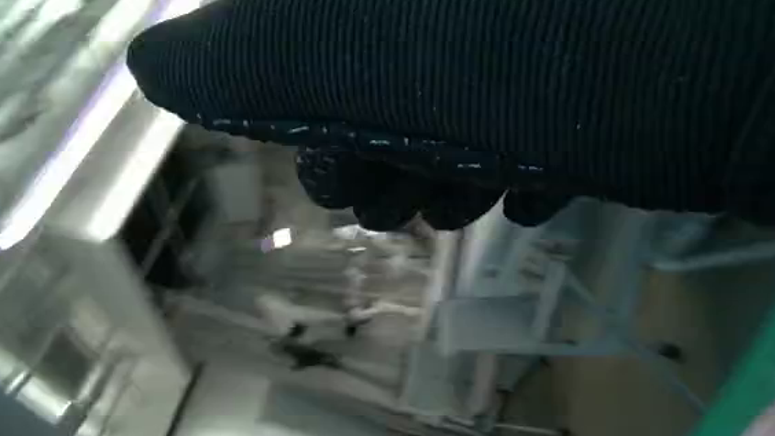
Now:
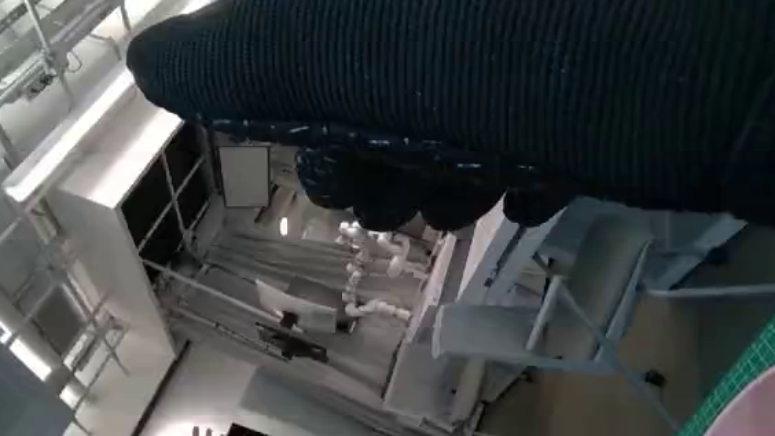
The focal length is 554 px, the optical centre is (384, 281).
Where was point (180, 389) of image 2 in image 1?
[198, 412]
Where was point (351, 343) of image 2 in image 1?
[361, 347]
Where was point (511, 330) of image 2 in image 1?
[520, 321]
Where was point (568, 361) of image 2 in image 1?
[580, 345]
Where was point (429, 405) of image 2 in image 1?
[446, 400]
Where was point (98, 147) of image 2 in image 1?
[88, 180]
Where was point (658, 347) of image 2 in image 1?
[671, 320]
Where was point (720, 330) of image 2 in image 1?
[732, 298]
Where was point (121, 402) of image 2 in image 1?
[140, 430]
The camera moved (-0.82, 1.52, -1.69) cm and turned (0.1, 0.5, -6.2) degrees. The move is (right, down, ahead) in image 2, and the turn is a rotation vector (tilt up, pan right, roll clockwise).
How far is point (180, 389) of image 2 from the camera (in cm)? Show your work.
Same point in image 1: (198, 412)
Lens distortion: small
With the camera's turn undone = (198, 412) rotated by (-0.1, -0.5, 6.2) degrees = (179, 392)
Shift in y = 392 - 389 = 3 px, too small to triangulate
Estimated depth ≈ 433.7 cm
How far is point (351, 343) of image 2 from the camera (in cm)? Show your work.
Same point in image 1: (361, 347)
Lens distortion: small
With the camera's turn undone = (361, 347) rotated by (-0.1, -0.5, 6.2) degrees = (349, 345)
Shift in x = 349 - 351 = -2 px, too small to triangulate
Estimated depth ≈ 443.0 cm
